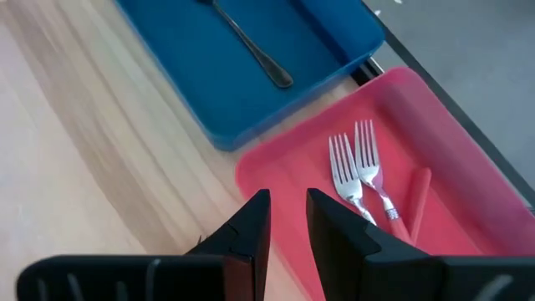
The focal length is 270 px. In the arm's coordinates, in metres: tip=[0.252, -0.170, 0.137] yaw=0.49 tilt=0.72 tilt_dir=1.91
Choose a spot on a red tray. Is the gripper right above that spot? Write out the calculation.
Red tray: at (478, 221)
Where the gripper would land: (256, 226)
Offset right in the image ≈ 0.207 m
Offset up in the image ≈ 0.006 m
Image right, in the arm's axes = (cos(yaw), sin(yaw)) = (cos(0.49), sin(0.49)) = (0.882, 0.471)
Image up, in the arm's axes = (-sin(yaw), cos(yaw)) = (-0.471, 0.882)
Move = offset right × image right + offset up × image up = 0.207 × (0.882, 0.471) + 0.006 × (-0.471, 0.882) = (0.180, 0.103) m
Target = tip + move = (0.252, -0.170) + (0.180, 0.103) = (0.432, -0.067) m
Length of the move = √(0.180² + 0.103²) = 0.207 m
Lined up (within 0.02 m)? 0.207 ≥ 0.02, so no
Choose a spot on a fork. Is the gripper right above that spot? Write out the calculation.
Fork: at (348, 185)
Where the gripper would land: (256, 226)
Offset right in the image ≈ 0.087 m
Offset up in the image ≈ 0.040 m
Image right, in the arm's axes = (cos(yaw), sin(yaw)) = (cos(0.49), sin(0.49)) = (0.882, 0.471)
Image up, in the arm's axes = (-sin(yaw), cos(yaw)) = (-0.471, 0.882)
Move = offset right × image right + offset up × image up = 0.087 × (0.882, 0.471) + 0.040 × (-0.471, 0.882) = (0.058, 0.076) m
Target = tip + move = (0.252, -0.170) + (0.058, 0.076) = (0.310, -0.094) m
Length of the move = √(0.058² + 0.076²) = 0.096 m
Lined up (within 0.02 m)? 0.096 ≥ 0.02, so no
